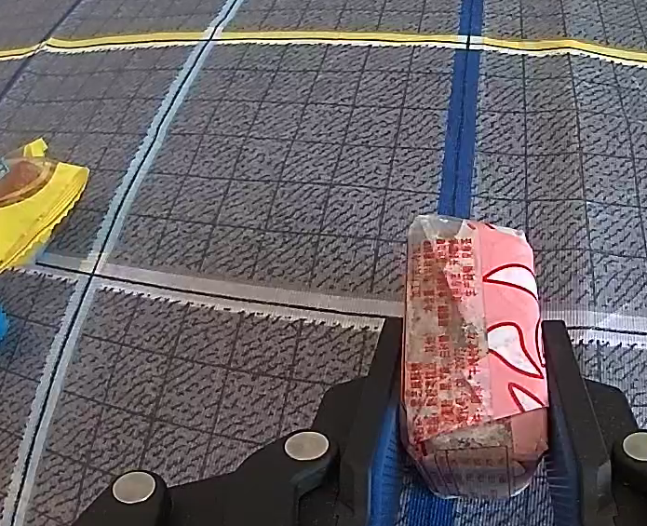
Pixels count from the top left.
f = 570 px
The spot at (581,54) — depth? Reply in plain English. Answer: That's 17.6 cm.
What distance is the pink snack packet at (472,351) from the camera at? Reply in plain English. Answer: It's about 9.6 cm away.
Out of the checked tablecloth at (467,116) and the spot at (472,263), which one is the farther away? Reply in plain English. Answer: The checked tablecloth at (467,116) is the farther one.
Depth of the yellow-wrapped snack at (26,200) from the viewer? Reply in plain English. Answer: Approximately 15.7 cm.
